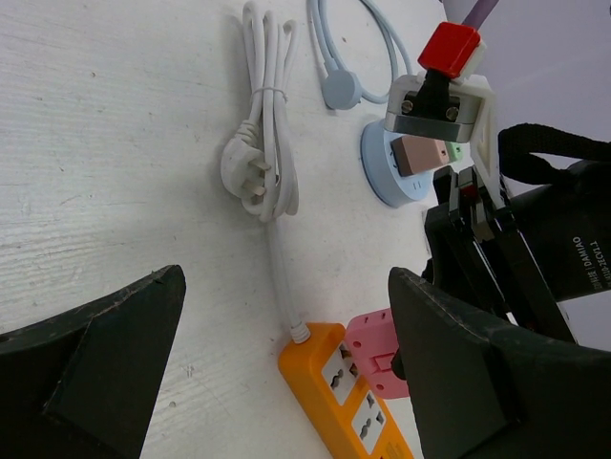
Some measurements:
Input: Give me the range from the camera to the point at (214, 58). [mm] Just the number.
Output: 281
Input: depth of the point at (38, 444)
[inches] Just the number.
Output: 2.9
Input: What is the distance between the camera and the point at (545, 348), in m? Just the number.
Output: 0.067
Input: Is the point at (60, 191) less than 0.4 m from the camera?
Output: yes
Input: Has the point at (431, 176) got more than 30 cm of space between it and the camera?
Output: yes
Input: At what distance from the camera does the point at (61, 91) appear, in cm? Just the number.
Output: 20.1
